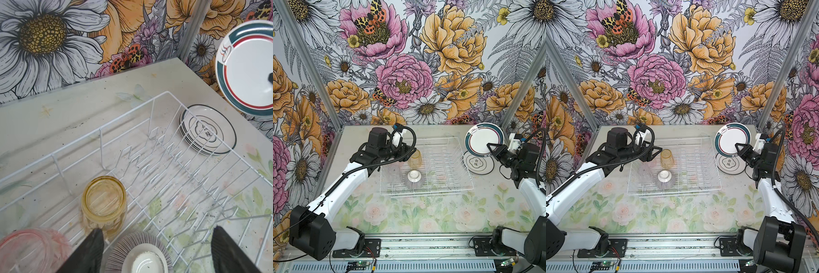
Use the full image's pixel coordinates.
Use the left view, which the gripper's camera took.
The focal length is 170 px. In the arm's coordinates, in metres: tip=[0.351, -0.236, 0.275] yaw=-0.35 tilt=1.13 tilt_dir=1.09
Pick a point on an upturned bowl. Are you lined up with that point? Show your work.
Upturned bowl: pixel (146, 269)
Where the gripper would land, going straight down: (122, 263)
Gap right in the picture ≈ 0.034 m
Gap up in the picture ≈ -0.008 m
Picture right, in the arm's axes = (cos(yaw), sin(yaw)) = (cos(-0.35), sin(-0.35)) = (0.939, -0.343)
Picture up, in the arm's axes = (-sin(yaw), cos(yaw)) = (0.343, 0.939)
Move = gap right * picture right + gap up * picture up = 0.034 * (0.939, -0.343) + (-0.008) * (0.343, 0.939) = (0.029, -0.019) m
Target = tip + move = (0.351, -0.236) + (0.029, -0.019) = (0.380, -0.255) m
Length of the move = sqrt(0.029^2 + (-0.019)^2) = 0.035 m
Lined up (within 0.02 m)? 0.035 >= 0.02, so no
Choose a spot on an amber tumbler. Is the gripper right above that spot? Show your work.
Amber tumbler: pixel (104, 203)
Where the gripper would land, going straight down: (122, 263)
Gap right in the picture ≈ -0.036 m
Gap up in the picture ≈ 0.064 m
Picture right, in the arm's axes = (cos(yaw), sin(yaw)) = (cos(-0.35), sin(-0.35)) = (0.939, -0.343)
Picture up, in the arm's axes = (-sin(yaw), cos(yaw)) = (0.343, 0.939)
Move = gap right * picture right + gap up * picture up = -0.036 * (0.939, -0.343) + 0.064 * (0.343, 0.939) = (-0.012, 0.072) m
Target = tip + move = (0.351, -0.236) + (-0.012, 0.072) = (0.339, -0.164) m
Length of the move = sqrt((-0.012)^2 + 0.072^2) = 0.073 m
Lined up (within 0.02 m)? 0.073 >= 0.02, so no
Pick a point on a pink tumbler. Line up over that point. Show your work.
Pink tumbler: pixel (22, 259)
Where the gripper would land, going straight down: (122, 263)
Gap right in the picture ≈ -0.112 m
Gap up in the picture ≈ 0.000 m
Picture right, in the arm's axes = (cos(yaw), sin(yaw)) = (cos(-0.35), sin(-0.35)) = (0.939, -0.343)
Picture up, in the arm's axes = (-sin(yaw), cos(yaw)) = (0.343, 0.939)
Move = gap right * picture right + gap up * picture up = -0.112 * (0.939, -0.343) + 0.000 * (0.343, 0.939) = (-0.105, 0.038) m
Target = tip + move = (0.351, -0.236) + (-0.105, 0.038) = (0.246, -0.198) m
Length of the move = sqrt((-0.105)^2 + 0.038^2) = 0.112 m
Lined up already (within 0.02 m)? 0.112 >= 0.02, so no
